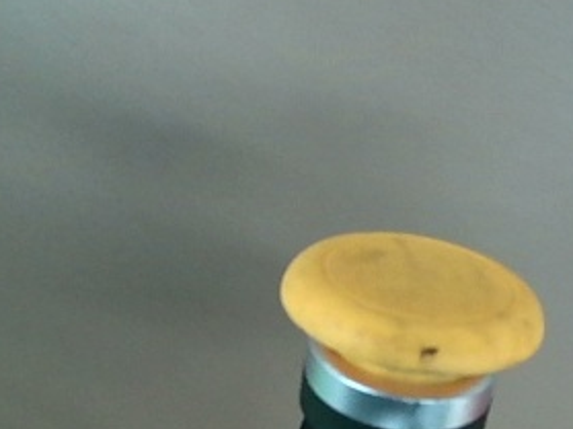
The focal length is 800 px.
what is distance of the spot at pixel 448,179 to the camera 33.6 centimeters
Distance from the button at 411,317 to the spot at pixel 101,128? 27.7 centimeters
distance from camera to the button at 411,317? 12.0 centimeters
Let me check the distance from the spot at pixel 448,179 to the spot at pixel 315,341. 21.9 centimeters
